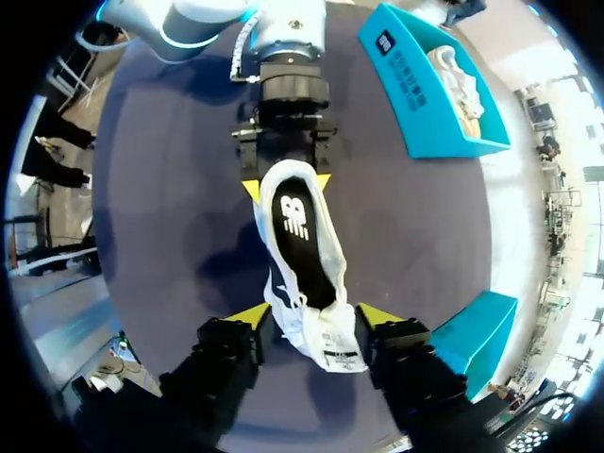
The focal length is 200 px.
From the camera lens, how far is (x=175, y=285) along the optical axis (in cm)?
25.1

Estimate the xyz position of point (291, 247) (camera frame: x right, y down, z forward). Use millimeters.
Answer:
(-32, 21, 260)

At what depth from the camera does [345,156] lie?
0.312m

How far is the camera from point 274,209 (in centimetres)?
25.5

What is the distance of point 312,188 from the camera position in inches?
8.41

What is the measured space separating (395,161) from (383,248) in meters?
0.165

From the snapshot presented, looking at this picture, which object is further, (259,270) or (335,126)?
(259,270)

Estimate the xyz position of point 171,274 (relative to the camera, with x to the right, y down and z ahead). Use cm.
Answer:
(-22.8, 6.7, 24.9)

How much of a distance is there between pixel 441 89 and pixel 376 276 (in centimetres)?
34.6

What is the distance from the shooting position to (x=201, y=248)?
262 mm

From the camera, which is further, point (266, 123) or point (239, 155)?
point (239, 155)

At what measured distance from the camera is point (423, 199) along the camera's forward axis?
0.356 m

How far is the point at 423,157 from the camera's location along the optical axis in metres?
0.343

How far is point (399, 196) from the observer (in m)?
0.341

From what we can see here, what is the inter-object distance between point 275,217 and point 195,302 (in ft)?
0.623

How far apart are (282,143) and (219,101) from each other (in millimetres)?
143

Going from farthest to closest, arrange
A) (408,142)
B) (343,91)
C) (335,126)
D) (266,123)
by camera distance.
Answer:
(408,142), (343,91), (335,126), (266,123)

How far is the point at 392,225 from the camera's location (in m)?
0.338

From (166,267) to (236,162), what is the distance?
0.656 ft

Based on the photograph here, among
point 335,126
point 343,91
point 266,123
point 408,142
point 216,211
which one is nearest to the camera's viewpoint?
point 266,123

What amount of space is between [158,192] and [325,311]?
30.6 cm

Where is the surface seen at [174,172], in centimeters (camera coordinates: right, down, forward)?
(-22.2, -9.4, 24.4)
